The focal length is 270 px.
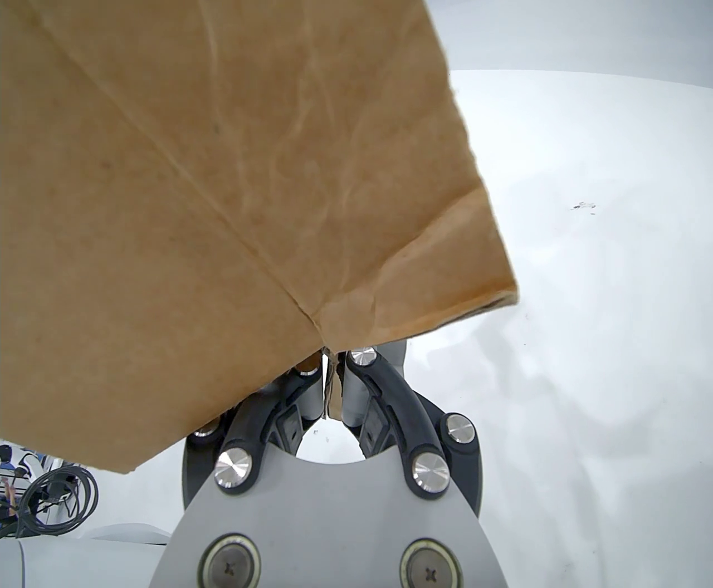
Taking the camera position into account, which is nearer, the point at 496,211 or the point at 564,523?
the point at 564,523

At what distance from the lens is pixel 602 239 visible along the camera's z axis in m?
0.17

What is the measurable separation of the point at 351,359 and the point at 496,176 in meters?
0.26

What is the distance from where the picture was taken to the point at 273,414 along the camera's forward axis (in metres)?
0.07

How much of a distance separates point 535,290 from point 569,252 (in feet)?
0.12

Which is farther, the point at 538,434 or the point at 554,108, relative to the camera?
the point at 554,108

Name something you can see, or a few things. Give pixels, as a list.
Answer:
- carton [223, 167]

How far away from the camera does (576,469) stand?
0.452 feet

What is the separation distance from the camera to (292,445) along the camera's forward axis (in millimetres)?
85

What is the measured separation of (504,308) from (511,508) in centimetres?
13.1

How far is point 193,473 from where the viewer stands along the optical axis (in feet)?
0.22

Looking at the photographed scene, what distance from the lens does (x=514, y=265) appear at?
8.19 inches

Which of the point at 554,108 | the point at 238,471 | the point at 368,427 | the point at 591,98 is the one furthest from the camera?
the point at 554,108

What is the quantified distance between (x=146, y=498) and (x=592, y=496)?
2.025 ft

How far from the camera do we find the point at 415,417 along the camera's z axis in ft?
0.23

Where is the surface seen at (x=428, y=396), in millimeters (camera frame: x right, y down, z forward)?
(76, 89, 216)

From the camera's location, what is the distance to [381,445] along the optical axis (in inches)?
3.01

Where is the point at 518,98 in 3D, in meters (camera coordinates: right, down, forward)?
(0.200, -0.206, 0.265)
